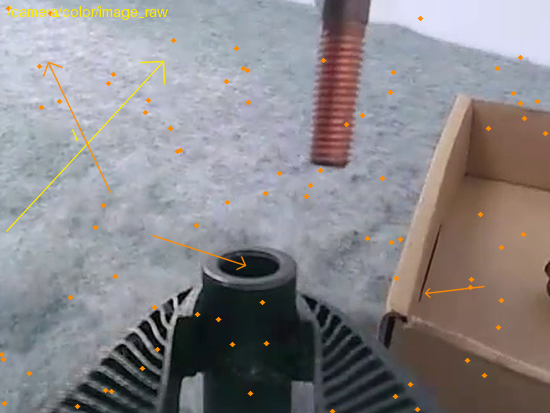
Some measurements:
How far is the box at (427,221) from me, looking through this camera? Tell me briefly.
Roughly 18.3cm from the viewpoint.
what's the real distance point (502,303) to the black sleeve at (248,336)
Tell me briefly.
Around 13.6cm, point to point.
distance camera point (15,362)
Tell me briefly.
Roughly 18.4cm from the viewpoint.
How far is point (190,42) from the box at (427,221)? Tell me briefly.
Straight line: 31.8cm.
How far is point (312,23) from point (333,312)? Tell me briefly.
About 43.2cm, straight-line.
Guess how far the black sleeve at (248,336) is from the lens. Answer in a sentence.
That's 10.8cm.
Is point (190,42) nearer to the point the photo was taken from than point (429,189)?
nope
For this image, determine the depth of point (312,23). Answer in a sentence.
That's 50.3cm.
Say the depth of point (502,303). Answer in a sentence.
That's 21.1cm.
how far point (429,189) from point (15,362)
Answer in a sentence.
I get 14.6cm.
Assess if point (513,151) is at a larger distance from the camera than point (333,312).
yep
